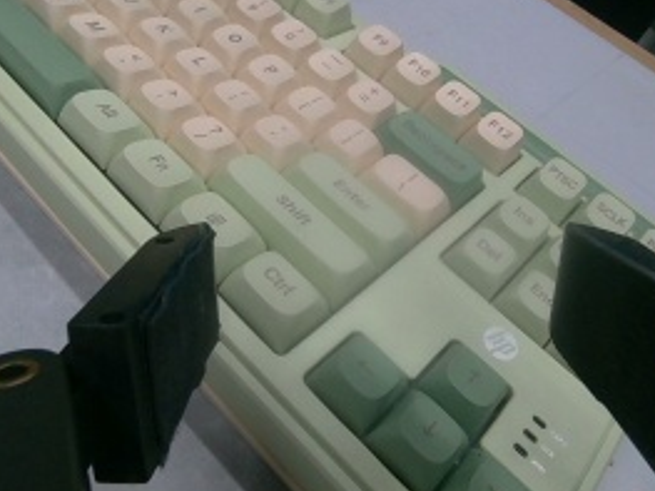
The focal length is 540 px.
Seen from the camera, which is farther off, point x=280, y=297 or point x=514, y=103? Use a full sentence.
Looking at point x=280, y=297 and point x=514, y=103, the one further back is point x=514, y=103.
So how far is point x=38, y=257 from point x=115, y=282? Use a full sentence.
The 3D distance between point x=38, y=257 and point x=115, y=282 comes to 88 millimetres.
How do point x=115, y=282 and point x=646, y=140 compare, which is closer to the camera? Use a full sentence.
Between point x=646, y=140 and point x=115, y=282, the nearer to the camera turns out to be point x=115, y=282.
Compute the depth of point x=3, y=233 in camera coordinates. Use a full sentence.
The depth at point x=3, y=233 is 151 millimetres.
Tell me how far it is between point x=646, y=140 and point x=514, y=103. Use a full sentence.
Taking depth into account, point x=646, y=140 and point x=514, y=103 are 85 millimetres apart.
Distance of point x=115, y=115 from camera < 120 millimetres? Reply YES or NO.
NO
How far does point x=38, y=257 lie from the point of view of this shot? Use a full sentence.
The depth of point x=38, y=257 is 149 millimetres.
